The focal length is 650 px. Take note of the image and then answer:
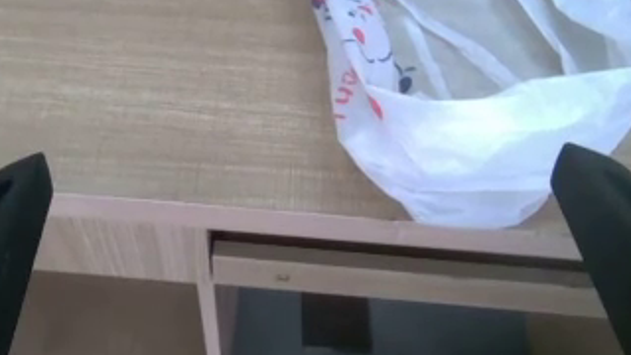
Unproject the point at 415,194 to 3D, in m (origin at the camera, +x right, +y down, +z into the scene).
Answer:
(0.057, 0.010, 0.382)

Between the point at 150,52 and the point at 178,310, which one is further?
the point at 178,310

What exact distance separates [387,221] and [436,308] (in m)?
0.807

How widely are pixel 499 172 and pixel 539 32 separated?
176 millimetres

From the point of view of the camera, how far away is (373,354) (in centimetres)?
110.0

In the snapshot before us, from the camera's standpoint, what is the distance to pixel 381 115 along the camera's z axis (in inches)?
14.26

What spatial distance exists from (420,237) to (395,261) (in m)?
0.093

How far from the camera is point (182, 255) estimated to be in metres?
0.487

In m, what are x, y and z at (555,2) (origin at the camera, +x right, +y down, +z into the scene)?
(0.174, -0.128, 0.501)

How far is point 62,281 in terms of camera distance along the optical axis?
97.0 centimetres

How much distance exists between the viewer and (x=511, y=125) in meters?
0.352

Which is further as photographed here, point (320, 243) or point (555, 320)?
point (555, 320)

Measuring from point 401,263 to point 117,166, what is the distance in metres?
0.227

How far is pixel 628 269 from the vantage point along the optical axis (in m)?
0.112

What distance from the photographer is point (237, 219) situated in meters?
0.401

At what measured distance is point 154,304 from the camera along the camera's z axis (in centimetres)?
97.2

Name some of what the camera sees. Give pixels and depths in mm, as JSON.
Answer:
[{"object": "bag", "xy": [474, 20], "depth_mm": 507}]

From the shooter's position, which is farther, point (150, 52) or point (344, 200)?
point (150, 52)
